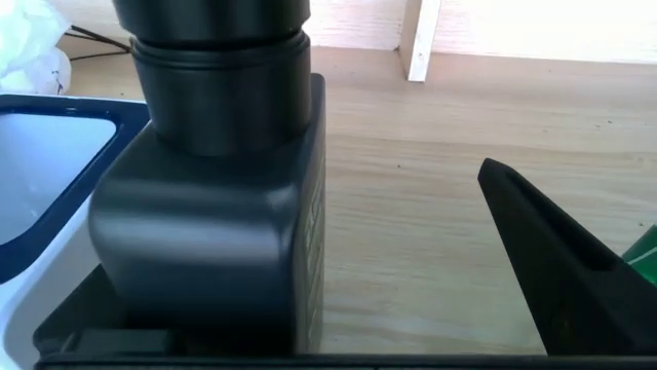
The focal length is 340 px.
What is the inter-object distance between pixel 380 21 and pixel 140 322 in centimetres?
42.9

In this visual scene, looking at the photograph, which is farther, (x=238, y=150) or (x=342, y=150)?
(x=342, y=150)

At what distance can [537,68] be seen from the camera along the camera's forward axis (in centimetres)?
38.5

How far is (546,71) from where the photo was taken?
37.7 cm

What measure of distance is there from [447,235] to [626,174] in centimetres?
15.3

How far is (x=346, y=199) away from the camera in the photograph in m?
0.212

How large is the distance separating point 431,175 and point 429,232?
0.055 meters

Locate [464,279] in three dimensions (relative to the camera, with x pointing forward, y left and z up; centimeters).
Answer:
(16.7, -6.6, -4.5)

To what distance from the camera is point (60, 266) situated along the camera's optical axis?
10.3 cm

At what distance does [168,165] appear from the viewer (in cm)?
6.3

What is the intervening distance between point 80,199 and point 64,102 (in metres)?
0.071

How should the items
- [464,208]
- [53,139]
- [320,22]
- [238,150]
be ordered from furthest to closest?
[320,22] → [464,208] → [53,139] → [238,150]

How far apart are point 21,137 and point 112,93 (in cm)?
21.6

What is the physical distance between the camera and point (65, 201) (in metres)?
0.115

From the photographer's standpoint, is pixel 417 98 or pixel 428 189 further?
pixel 417 98

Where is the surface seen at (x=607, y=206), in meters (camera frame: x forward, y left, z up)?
(0.212, -0.172, -0.012)

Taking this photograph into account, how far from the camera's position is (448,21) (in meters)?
0.411

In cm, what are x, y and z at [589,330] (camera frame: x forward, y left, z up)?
(7.3, -5.5, -3.0)

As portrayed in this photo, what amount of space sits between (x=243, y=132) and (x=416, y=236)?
0.146 m

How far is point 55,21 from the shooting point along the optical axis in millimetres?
288

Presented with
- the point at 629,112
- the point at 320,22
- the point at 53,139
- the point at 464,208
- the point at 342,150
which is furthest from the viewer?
the point at 320,22

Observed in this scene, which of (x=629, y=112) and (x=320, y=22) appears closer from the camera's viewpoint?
(x=629, y=112)

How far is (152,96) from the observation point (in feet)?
0.205
